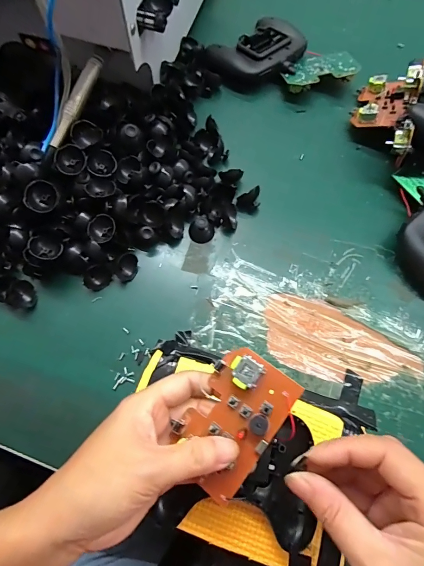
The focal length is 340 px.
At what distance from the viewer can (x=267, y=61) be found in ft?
1.349

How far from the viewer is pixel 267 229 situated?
0.363m

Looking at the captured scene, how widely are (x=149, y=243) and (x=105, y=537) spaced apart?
0.242 meters

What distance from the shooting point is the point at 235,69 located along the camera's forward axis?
0.413m

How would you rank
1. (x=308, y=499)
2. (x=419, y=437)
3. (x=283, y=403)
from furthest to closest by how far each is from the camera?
(x=419, y=437), (x=283, y=403), (x=308, y=499)

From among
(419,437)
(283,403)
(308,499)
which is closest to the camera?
(308,499)

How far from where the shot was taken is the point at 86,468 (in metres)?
0.185

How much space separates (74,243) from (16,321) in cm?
9.4

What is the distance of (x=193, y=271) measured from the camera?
0.340 meters

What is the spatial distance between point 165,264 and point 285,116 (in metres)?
0.243

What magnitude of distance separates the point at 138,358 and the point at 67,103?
0.818 ft

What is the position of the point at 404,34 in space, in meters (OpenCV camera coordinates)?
(0.280, -0.361, 0.495)

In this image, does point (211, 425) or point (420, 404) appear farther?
point (420, 404)

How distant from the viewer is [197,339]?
31.7 centimetres

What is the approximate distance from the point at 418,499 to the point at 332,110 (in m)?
0.410

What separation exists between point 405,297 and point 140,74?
1.199 feet

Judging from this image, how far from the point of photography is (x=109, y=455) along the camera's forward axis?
7.41 inches

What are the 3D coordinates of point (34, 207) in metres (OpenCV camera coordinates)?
(-0.159, -0.067, 0.302)

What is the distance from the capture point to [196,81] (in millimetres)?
416

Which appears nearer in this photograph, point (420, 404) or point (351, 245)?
point (420, 404)

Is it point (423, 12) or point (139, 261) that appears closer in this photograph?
point (139, 261)

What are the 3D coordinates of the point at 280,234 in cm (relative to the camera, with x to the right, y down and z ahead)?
(7.4, -5.2, 36.1)

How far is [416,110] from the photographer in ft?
1.068
